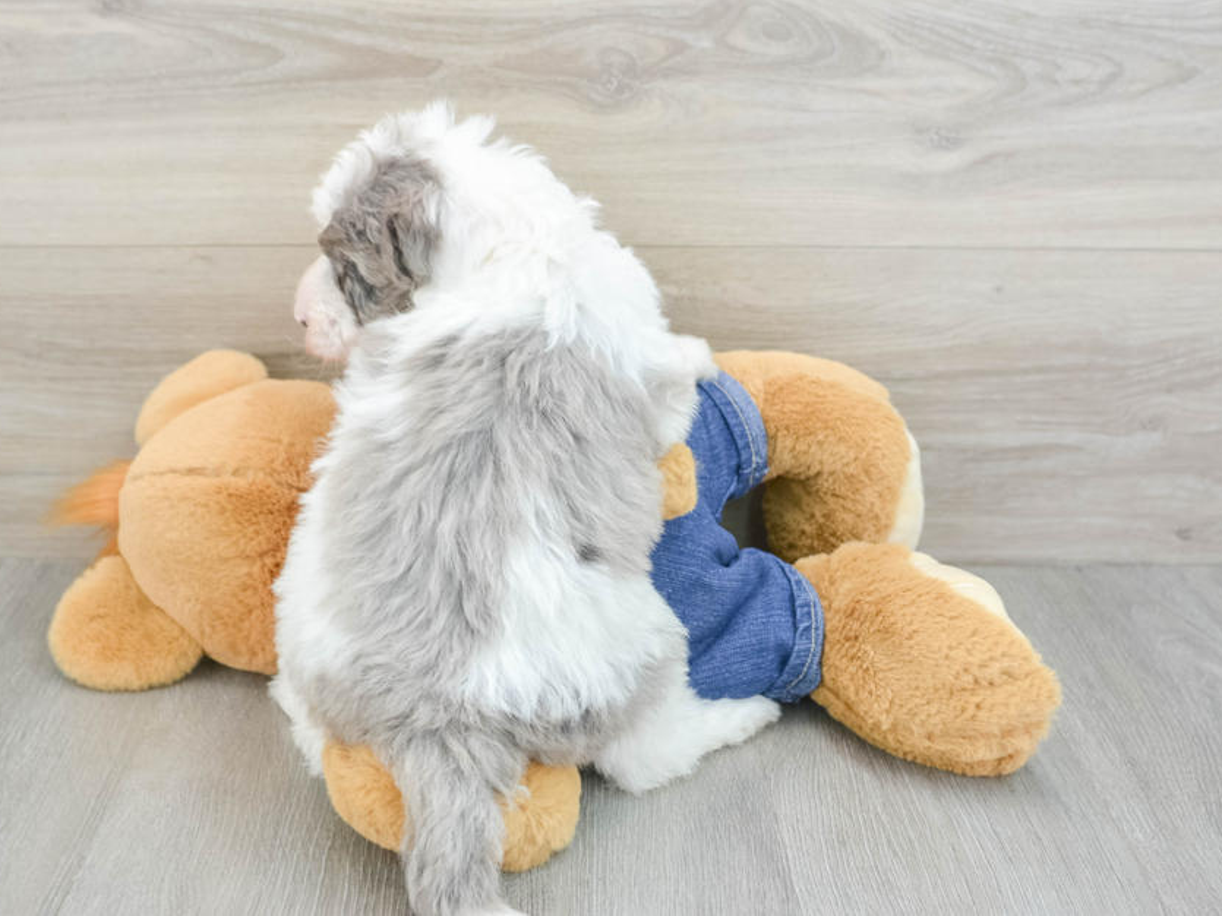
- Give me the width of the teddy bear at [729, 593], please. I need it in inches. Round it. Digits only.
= 10
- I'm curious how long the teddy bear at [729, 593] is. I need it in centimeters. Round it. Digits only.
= 45
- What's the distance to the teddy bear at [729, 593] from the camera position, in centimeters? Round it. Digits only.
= 60
